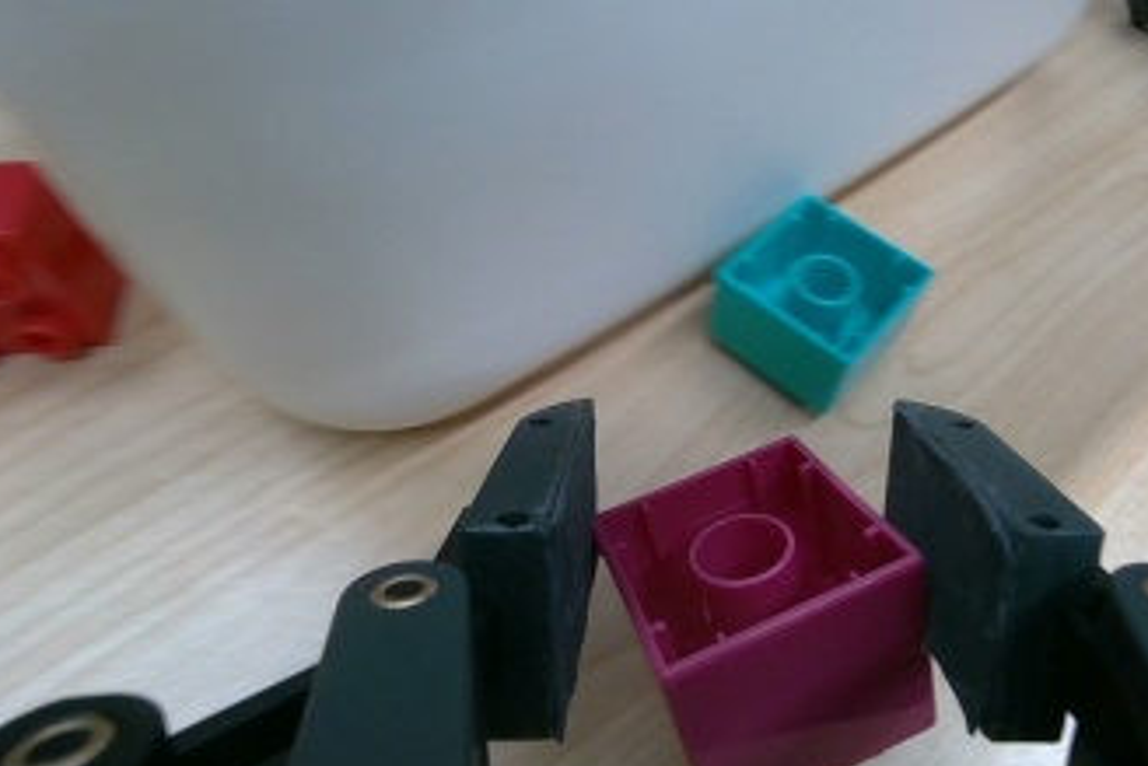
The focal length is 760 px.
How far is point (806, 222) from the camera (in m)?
0.161
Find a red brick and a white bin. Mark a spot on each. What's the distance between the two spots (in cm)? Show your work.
Red brick: at (8, 264), depth ≈ 13.3 cm
White bin: at (453, 173), depth ≈ 10.0 cm
Offset in the image plane ≈ 8.8 cm
Depth offset = 13.3 − 10.0 = 3.3 cm
Straight-line distance = √(offset in the image plane² + depth offset²) = √(8.8² + 3.3²) = 9.4 cm
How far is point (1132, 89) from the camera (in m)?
0.229
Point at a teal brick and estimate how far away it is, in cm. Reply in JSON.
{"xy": [820, 299], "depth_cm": 14.7}
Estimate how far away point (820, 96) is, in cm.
14.4
